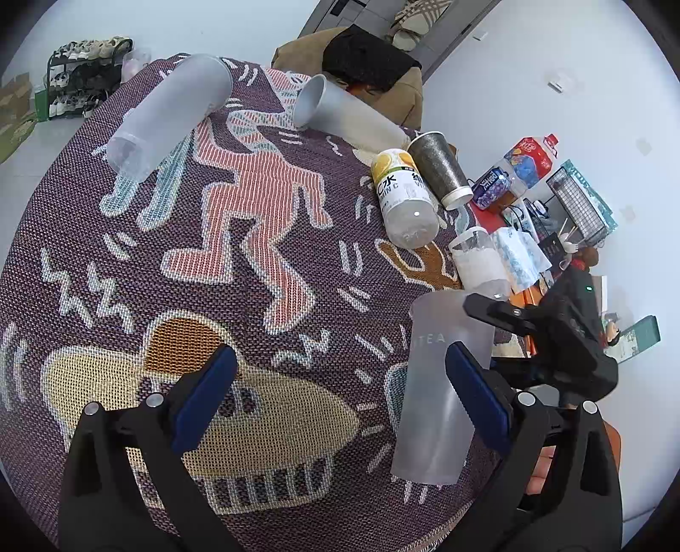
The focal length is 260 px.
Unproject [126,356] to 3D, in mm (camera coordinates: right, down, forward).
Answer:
(-138, 54, 121)

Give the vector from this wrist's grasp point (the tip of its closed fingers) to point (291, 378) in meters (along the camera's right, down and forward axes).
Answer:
(-0.035, 0.041, 0.045)

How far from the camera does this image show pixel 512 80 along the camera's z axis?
84.7cm

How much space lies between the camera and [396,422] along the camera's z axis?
0.20 m

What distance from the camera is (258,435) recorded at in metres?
0.14

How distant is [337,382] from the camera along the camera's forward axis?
192mm

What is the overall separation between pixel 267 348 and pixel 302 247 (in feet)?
0.34

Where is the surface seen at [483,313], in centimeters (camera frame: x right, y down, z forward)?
(10.2, 2.9, 16.5)

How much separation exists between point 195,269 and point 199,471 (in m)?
0.14

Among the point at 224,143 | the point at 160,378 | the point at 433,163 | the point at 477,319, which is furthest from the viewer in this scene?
the point at 433,163

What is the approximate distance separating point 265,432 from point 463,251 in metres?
0.32

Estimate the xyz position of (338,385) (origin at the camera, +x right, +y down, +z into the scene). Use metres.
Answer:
(-0.001, 0.089, 0.191)

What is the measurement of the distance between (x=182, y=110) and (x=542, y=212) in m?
0.99

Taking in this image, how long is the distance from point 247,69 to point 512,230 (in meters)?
0.60

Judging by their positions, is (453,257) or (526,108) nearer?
(453,257)

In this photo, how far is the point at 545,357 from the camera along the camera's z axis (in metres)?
0.17

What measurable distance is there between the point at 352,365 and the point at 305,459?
0.280 feet

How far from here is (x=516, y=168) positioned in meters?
0.52

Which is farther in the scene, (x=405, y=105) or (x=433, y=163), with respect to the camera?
(x=405, y=105)

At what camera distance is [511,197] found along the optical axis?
572mm

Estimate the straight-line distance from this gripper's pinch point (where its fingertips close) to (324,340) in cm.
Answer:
7.8

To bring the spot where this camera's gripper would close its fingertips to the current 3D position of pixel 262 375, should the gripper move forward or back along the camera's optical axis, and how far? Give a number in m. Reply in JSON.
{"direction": "forward", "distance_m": 0.034}

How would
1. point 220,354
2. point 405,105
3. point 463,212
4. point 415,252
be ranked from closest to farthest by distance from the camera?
1. point 220,354
2. point 415,252
3. point 463,212
4. point 405,105

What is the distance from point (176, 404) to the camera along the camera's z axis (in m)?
0.07

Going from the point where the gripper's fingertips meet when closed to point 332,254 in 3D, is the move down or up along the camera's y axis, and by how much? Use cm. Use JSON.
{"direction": "up", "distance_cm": 5.3}

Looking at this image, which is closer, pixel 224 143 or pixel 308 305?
pixel 308 305

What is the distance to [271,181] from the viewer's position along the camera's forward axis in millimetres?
261
